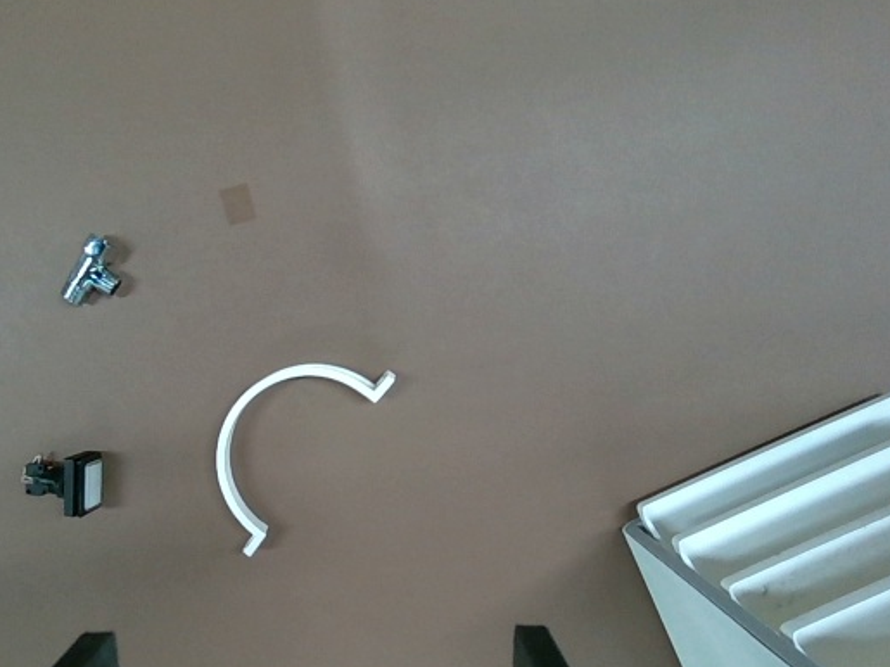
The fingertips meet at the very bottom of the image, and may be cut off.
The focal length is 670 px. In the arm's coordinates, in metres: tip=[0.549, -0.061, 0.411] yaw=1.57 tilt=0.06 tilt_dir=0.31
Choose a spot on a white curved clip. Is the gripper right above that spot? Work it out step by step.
White curved clip: pixel (318, 372)
Going straight down, the gripper lands at: (341, 391)
Error right in the picture ≈ -0.019 m
Error up in the picture ≈ 0.018 m
Picture right, in the arm's axes = (cos(yaw), sin(yaw)) = (cos(1.57), sin(1.57)) = (0.001, 1.000)
Picture up, in the arm's axes = (-sin(yaw), cos(yaw)) = (-1.000, 0.001)
Move = error right * picture right + error up * picture up = -0.019 * (0.001, 1.000) + 0.018 * (-1.000, 0.001) = (-0.018, -0.019) m
New position = tip + move = (0.549, -0.061) + (-0.018, -0.019) = (0.531, -0.080) m
Distance to move = sqrt((-0.018)^2 + (-0.019)^2) = 0.026 m
Lined up (within 0.02 m)? 0.026 >= 0.02, so no
